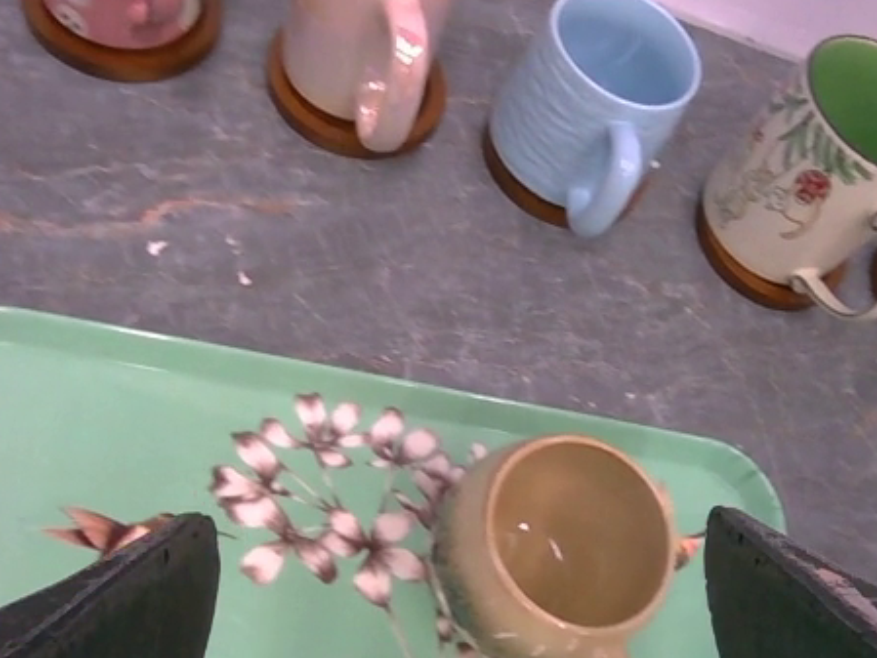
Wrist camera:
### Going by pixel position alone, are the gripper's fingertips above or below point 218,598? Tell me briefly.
The gripper's fingertips appear above point 218,598 in the frame.

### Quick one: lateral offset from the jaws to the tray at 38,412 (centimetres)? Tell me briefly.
19.5 cm to the left.

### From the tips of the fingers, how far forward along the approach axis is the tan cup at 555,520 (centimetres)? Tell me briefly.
About 14.2 cm.

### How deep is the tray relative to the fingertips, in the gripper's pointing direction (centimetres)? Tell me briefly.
Still 17.2 cm.

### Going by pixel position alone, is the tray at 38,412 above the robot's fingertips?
Yes.

